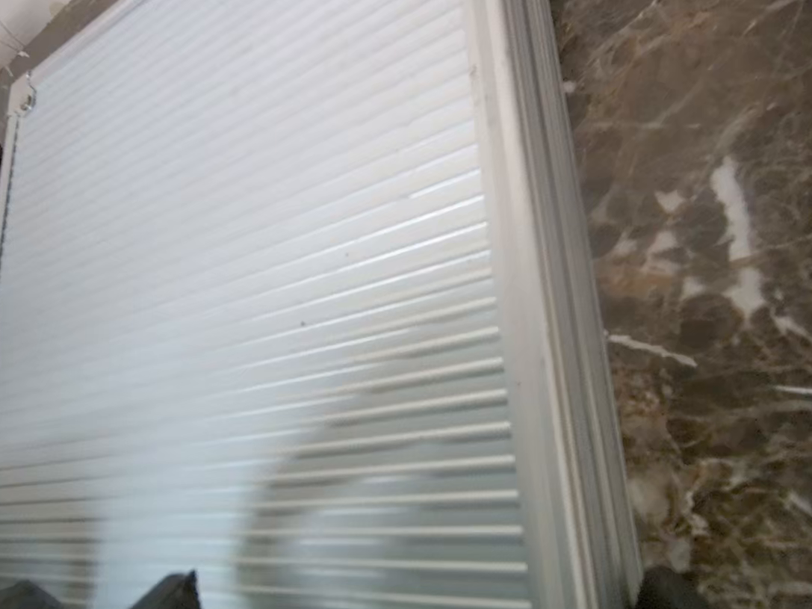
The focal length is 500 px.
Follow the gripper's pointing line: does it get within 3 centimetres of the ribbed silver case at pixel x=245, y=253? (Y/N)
N
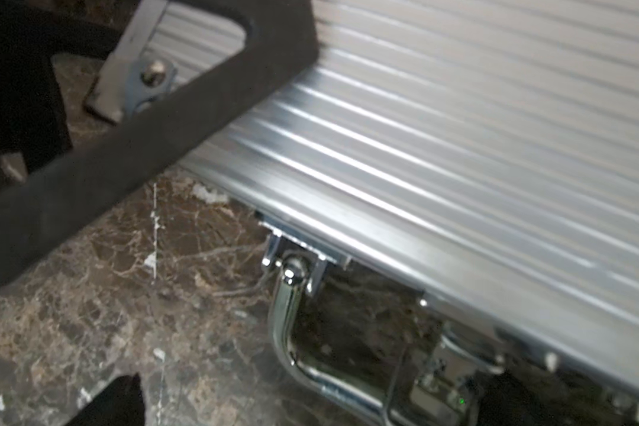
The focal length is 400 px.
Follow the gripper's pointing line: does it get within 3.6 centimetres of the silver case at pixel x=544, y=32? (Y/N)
N
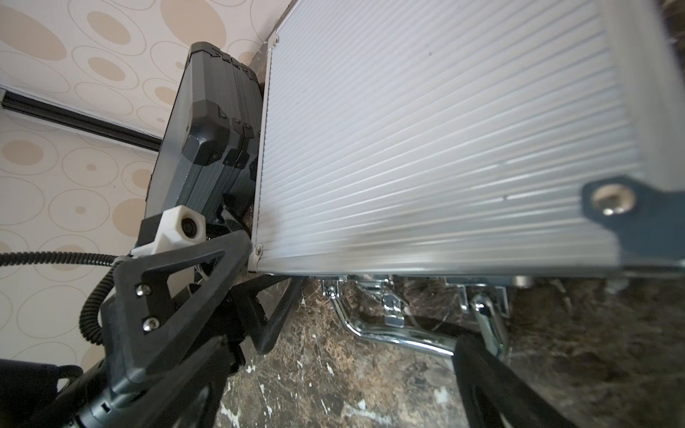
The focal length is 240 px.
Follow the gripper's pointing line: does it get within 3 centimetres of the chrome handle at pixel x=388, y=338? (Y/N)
N
